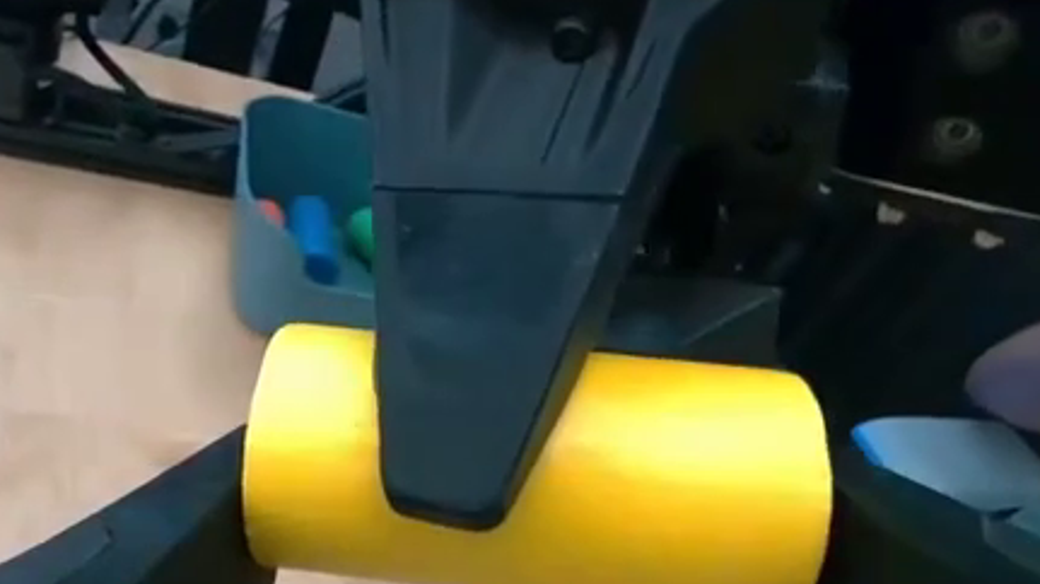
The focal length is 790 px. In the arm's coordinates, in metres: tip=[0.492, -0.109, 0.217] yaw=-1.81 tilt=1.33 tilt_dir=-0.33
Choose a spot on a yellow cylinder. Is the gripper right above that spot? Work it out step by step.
Yellow cylinder: at (539, 486)
Spot straight below the gripper: (508, 465)
Gap right in the picture: about -0.006 m, after correcting for the viewing angle (in raw pixels, the point is right of the landing spot)
Gap up in the picture: about -0.021 m
Picture right, in the arm's axes = (cos(yaw), sin(yaw)) = (cos(-1.81), sin(-1.81)) = (-0.237, -0.972)
Picture up, in the arm's axes = (-sin(yaw), cos(yaw)) = (0.972, -0.237)
Move = gap right * picture right + gap up * picture up = -0.006 * (-0.237, -0.972) + (-0.021) * (0.972, -0.237) = (-0.019, 0.011) m
Goal = tip + move = (0.492, -0.109) + (-0.019, 0.011) = (0.473, -0.098) m
Length of the move = sqrt((-0.019)^2 + 0.011^2) = 0.022 m
Lined up (within 0.02 m)? 0.022 >= 0.02, so no
